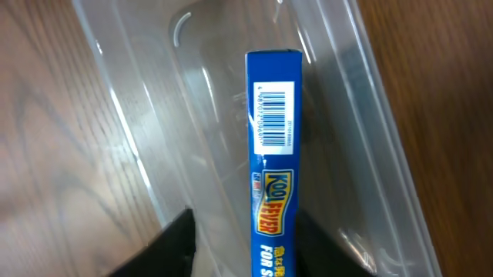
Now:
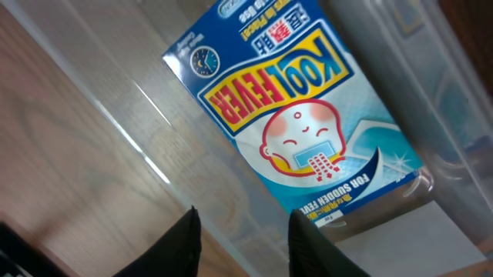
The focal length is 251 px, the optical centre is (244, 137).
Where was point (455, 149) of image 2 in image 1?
[394, 248]
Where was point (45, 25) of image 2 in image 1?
[84, 37]
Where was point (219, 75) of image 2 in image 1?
moved
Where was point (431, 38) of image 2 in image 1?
[392, 154]
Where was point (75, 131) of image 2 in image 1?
[67, 132]
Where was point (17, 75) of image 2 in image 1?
[35, 66]
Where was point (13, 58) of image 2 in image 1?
[39, 52]
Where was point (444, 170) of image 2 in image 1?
[382, 264]
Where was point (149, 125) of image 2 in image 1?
[141, 149]
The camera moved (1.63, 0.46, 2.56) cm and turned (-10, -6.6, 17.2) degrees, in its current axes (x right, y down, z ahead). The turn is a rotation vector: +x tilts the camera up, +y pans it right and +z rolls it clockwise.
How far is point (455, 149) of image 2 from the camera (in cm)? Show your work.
In image 1: (394, 248)
Lens distortion: small
With the camera's turn undone = (394, 248) rotated by (10, 6.6, -17.2) degrees = (449, 152)
Disparity in x = 449 − 455 = -6 px, too small to triangulate
Estimated depth ≈ 19.3 cm
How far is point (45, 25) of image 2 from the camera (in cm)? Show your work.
In image 1: (84, 37)
Lens distortion: small
With the camera's turn undone = (84, 37) rotated by (10, 6.6, -17.2) degrees = (84, 42)
Disparity in x = 84 − 45 = 39 px
Pixels from centre = 84 − 244 = -160 px
Depth = (focal length × move right − pixels from centre × move ahead) ÷ disparity = (251 × 1.63 − (-160) × 2.56) ÷ 39 = (409.13 − (-409.6)) ÷ 39 = 818.73 ÷ 39 = 21.0 cm
